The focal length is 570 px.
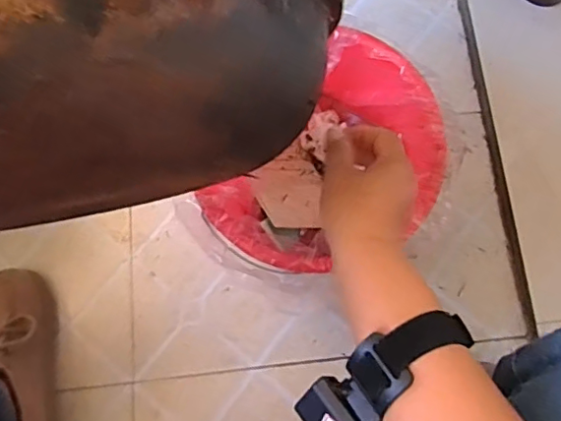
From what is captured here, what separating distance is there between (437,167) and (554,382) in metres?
0.237

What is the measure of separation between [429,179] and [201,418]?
40.9cm

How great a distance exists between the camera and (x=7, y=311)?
693 millimetres

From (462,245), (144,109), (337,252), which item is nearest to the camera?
(144,109)

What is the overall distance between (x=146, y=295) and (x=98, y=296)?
2.36 inches

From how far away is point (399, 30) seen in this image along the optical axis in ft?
2.632

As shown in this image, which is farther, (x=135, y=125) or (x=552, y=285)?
(x=552, y=285)

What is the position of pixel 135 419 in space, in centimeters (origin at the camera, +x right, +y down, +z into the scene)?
(-17.2, 24.8, 72.2)

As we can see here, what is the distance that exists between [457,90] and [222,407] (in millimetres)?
517

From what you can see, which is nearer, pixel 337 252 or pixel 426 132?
pixel 337 252

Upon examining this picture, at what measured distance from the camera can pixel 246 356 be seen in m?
0.737

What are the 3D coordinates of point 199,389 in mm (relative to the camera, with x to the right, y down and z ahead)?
(-97, 215, 723)

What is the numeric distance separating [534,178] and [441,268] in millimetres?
247

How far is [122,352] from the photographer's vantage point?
2.406 ft

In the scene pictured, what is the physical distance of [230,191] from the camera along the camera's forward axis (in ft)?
1.788

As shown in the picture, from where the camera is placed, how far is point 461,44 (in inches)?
31.14

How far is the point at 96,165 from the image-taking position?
0.248 metres

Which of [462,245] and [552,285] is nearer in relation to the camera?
[462,245]

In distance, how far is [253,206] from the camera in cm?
57.3

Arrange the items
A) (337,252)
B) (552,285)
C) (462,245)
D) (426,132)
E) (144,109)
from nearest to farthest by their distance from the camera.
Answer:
(144,109) < (337,252) < (426,132) < (462,245) < (552,285)

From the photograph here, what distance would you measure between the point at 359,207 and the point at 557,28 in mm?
610

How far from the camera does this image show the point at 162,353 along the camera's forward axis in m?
0.732

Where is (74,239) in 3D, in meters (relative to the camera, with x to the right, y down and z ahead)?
(-0.263, 0.035, 0.753)
